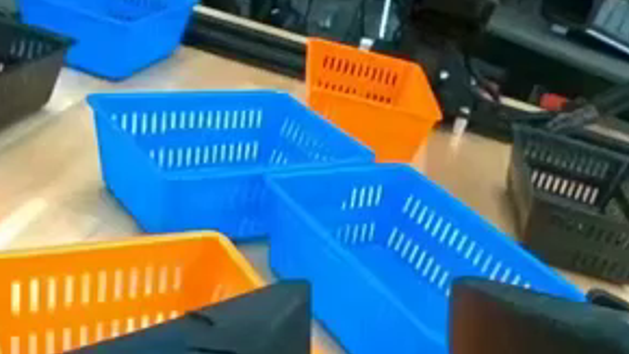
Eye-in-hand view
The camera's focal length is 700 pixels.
**What depth would a depth sensor at the camera report for the spot at (178,55)?**
730 millimetres.

**The spot at (456,263) — depth?**
439 millimetres.

**Please report the distance between the lens and the spot at (608,190).**
596 millimetres.

**How far away from the viewer does the spot at (406,179) sit?**
467 millimetres.

**Is the spot at (497,144) located more distant from the camera compared to the spot at (591,194)?**
Yes.

**Tell me the distance between the camera and the spot at (144,122).**
466 millimetres.

**How far is the spot at (178,55) to the spot at (406,179)?**
355 millimetres.

